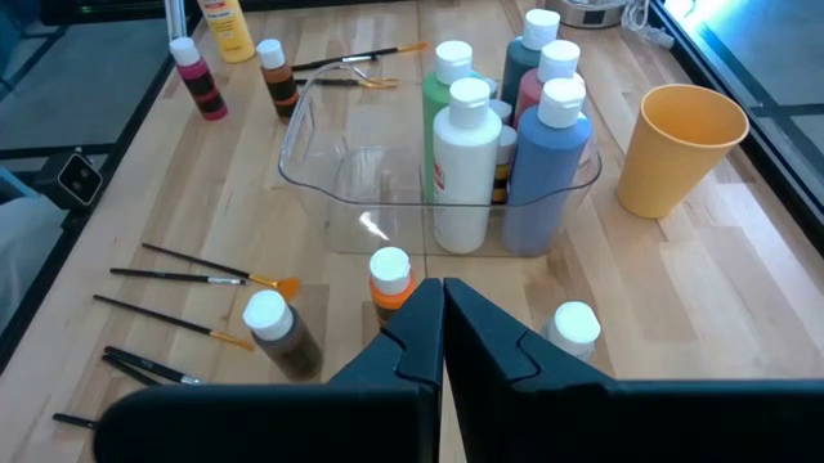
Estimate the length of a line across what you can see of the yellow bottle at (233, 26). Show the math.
Actual span ~ 4.9 cm
Edge pixels: (212, 34), (245, 22)
Span in the image = sqrt((245 - 212)**2 + (34 - 22)**2) = 35 px
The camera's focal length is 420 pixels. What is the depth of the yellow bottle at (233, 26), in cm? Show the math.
Depth = focal length * actual span / span in the image = 420 * 4.9 / 35 = 58.8 cm
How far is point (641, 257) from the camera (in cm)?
38.4
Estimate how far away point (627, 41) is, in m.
0.59
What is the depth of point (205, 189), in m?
0.47
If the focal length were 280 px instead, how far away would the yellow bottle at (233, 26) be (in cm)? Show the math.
Depth = focal length * actual span / span in the image = 280 * 4.9 / 35 = 39.2 cm
